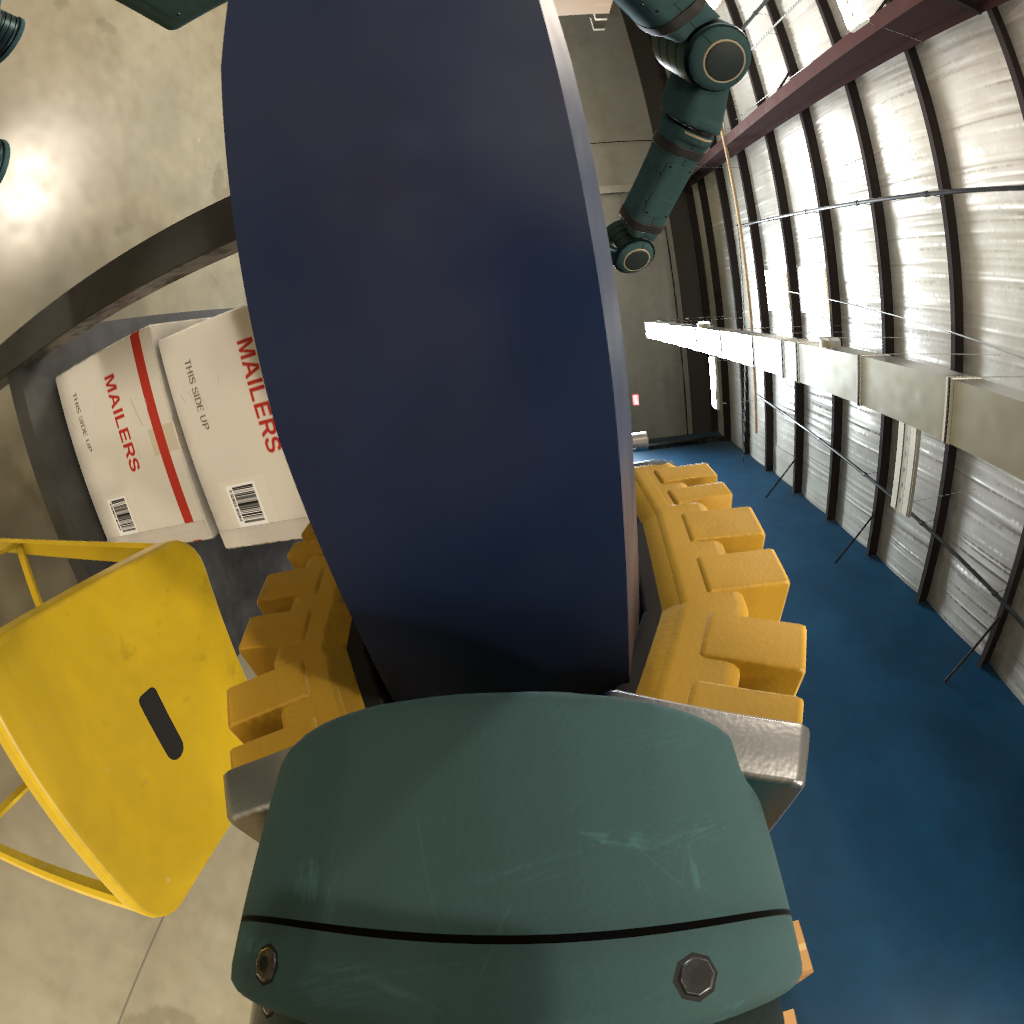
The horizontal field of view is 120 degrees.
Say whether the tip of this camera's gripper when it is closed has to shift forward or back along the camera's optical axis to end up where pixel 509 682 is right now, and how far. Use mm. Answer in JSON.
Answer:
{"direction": "back", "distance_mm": 52}

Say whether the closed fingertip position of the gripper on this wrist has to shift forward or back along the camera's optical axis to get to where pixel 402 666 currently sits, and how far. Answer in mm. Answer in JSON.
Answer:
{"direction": "back", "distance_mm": 53}

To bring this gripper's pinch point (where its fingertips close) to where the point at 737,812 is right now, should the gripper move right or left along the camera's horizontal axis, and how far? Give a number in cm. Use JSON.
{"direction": "right", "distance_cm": 2.3}

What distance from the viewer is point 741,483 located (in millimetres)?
10468

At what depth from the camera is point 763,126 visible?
6333mm

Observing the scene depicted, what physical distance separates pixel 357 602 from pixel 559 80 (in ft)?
0.206

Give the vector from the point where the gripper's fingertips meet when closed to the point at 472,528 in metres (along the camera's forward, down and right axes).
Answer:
(-0.065, -0.009, -0.004)

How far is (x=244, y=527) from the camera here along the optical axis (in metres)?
0.582

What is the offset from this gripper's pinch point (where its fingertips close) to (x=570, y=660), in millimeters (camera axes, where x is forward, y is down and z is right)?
(-55, 9, 8)

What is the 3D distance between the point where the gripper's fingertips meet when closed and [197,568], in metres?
0.424

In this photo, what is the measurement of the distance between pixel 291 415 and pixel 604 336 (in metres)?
0.033

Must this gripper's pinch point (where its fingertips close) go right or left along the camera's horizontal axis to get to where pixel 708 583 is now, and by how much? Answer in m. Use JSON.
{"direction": "right", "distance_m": 0.032}

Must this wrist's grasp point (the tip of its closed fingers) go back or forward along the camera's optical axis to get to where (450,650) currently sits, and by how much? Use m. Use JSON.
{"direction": "back", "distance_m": 0.055}

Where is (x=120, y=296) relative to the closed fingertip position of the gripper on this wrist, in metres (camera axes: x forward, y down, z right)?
(0.266, -0.251, -0.436)

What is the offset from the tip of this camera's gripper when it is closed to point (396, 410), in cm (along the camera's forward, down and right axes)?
(-7.1, -2.1, -1.1)

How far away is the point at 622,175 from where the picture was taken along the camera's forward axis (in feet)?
38.061

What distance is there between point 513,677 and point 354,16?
0.083 metres

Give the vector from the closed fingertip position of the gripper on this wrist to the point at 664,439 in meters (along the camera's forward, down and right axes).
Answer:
(14.354, -2.247, 4.703)

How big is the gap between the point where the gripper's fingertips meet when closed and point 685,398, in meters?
15.337

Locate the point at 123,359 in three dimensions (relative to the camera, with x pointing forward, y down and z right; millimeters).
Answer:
(479, -201, -512)
